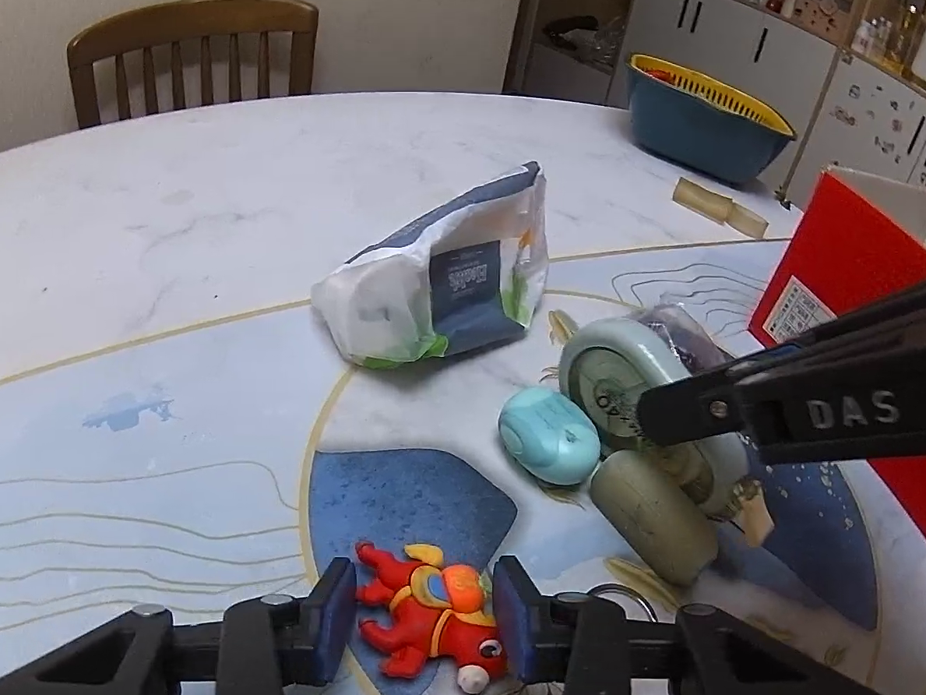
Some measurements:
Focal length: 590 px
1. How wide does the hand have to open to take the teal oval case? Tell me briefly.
The teal oval case has a width of 4.0 centimeters.
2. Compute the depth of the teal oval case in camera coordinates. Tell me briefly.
In this image, the depth of the teal oval case is roughly 19.7 centimeters.
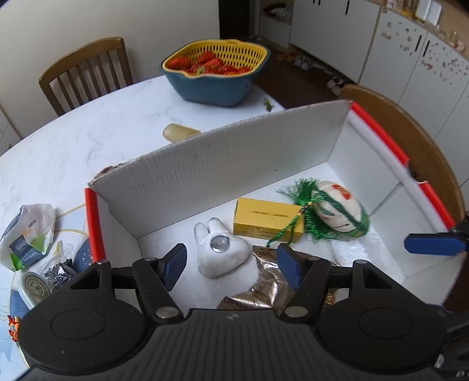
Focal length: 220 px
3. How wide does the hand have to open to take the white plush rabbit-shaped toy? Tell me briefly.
The white plush rabbit-shaped toy has a width of 5.4 centimeters.
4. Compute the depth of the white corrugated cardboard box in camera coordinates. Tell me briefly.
In this image, the depth of the white corrugated cardboard box is roughly 21.2 centimeters.
